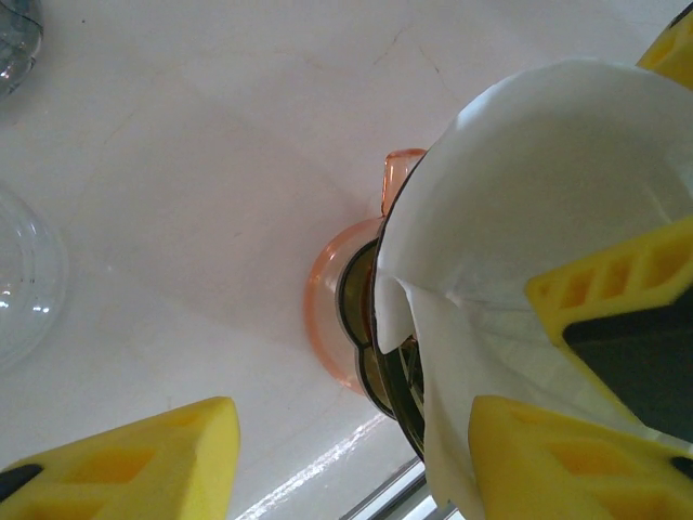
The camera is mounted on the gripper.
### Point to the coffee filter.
(520, 195)

